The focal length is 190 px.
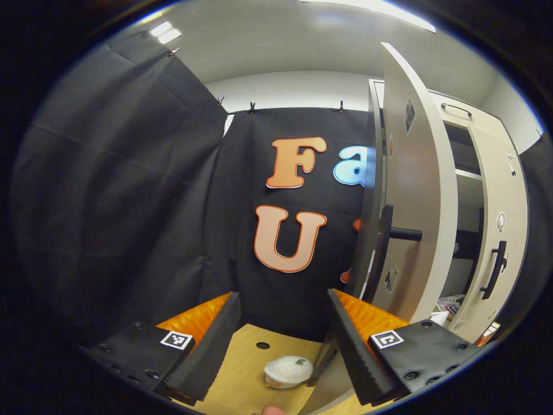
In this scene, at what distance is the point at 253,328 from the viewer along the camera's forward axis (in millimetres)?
795

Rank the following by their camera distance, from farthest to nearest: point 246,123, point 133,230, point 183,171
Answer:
point 246,123 → point 183,171 → point 133,230

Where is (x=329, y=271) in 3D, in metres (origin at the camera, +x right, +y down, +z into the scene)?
(0.241, 0.333, 0.779)

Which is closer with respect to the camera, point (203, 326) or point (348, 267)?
point (203, 326)

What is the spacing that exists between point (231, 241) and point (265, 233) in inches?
7.40

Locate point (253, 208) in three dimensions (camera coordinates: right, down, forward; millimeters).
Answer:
(-117, 8, 917)

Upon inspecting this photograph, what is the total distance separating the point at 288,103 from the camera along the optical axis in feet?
3.550

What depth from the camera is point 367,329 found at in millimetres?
75

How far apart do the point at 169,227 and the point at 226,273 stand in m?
0.404

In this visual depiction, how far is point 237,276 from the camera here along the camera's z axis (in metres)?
0.904

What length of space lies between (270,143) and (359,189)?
568 mm

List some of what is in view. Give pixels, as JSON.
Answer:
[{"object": "wooden floor", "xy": [243, 374]}]

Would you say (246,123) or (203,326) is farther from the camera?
(246,123)

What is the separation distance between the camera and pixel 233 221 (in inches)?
35.85

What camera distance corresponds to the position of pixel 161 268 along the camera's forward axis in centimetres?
62.4

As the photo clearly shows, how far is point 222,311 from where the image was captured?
0.109m

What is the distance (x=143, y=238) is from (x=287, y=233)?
0.627 meters

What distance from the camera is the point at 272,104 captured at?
3.652 ft
